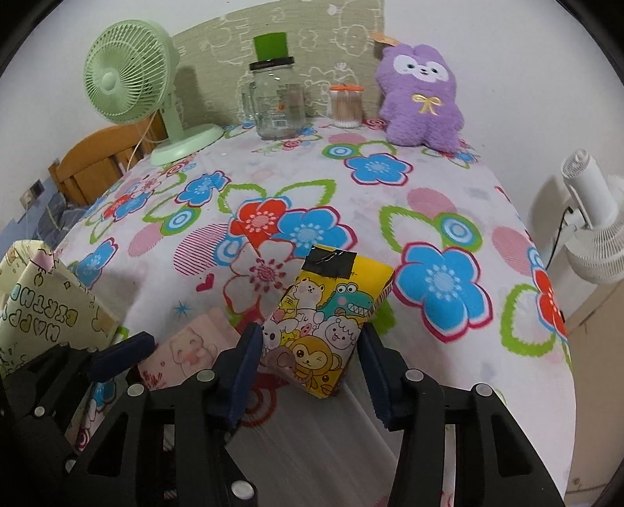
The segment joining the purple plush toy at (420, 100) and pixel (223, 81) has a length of 16 inches.
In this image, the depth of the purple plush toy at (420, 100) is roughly 11 inches.
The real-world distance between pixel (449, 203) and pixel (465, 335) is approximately 6 inches.
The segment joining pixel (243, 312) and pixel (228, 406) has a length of 4 inches.
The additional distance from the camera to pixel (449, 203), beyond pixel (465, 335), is 4 inches.
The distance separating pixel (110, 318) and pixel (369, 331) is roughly 7 inches.
